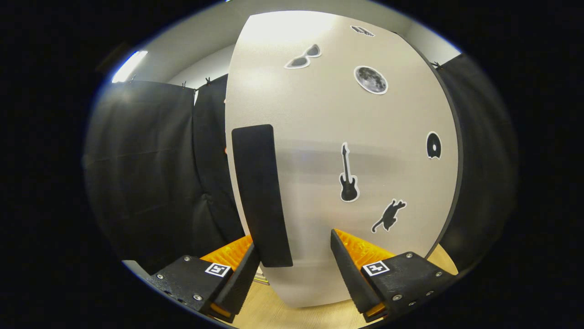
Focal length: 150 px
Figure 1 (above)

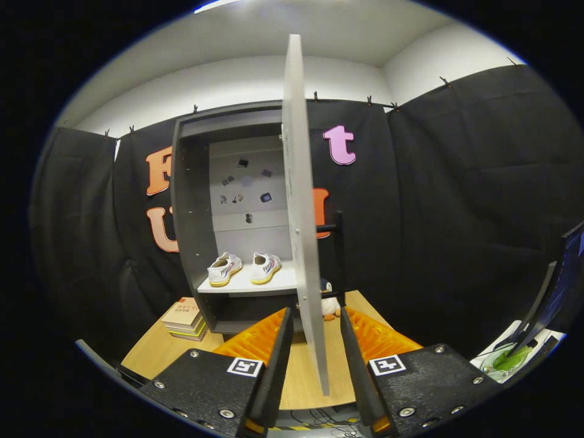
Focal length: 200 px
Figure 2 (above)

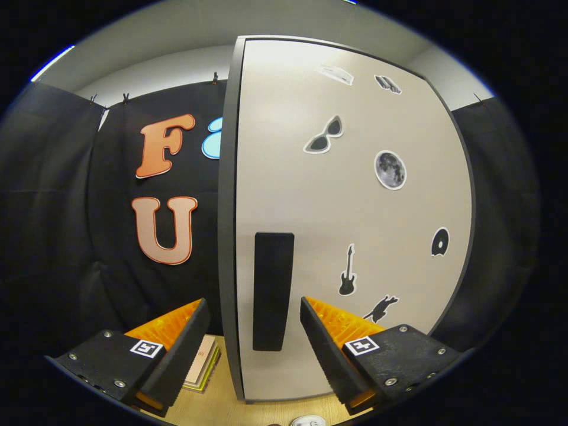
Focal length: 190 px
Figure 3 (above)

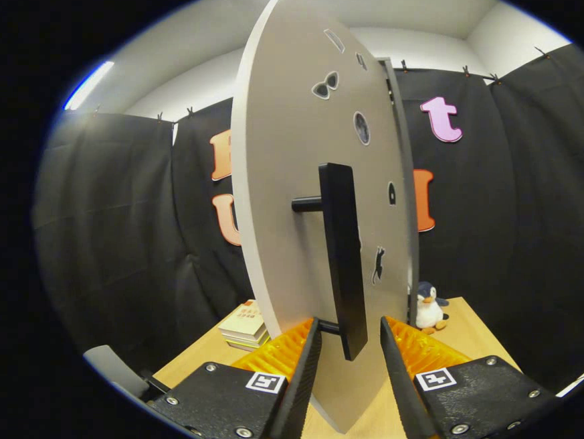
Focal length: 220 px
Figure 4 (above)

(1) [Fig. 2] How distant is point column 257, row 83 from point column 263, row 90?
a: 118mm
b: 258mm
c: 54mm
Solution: a
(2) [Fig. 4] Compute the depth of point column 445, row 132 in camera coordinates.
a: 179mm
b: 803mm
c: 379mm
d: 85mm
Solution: b
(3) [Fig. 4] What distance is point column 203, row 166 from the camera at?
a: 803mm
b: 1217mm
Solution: b
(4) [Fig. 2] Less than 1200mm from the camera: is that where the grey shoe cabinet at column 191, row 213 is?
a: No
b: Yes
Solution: b
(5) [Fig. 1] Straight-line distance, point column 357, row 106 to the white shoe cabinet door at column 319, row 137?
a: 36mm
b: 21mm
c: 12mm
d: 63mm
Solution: d
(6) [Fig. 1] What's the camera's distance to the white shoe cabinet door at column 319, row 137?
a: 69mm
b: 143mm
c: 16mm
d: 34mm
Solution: b
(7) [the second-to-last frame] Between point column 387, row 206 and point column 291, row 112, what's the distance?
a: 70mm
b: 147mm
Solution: b
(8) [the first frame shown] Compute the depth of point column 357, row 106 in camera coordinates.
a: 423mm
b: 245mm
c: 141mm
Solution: c
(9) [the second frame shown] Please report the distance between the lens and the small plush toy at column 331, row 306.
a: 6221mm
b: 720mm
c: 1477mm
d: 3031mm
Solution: b
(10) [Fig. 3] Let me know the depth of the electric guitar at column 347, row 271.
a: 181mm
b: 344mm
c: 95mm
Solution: a
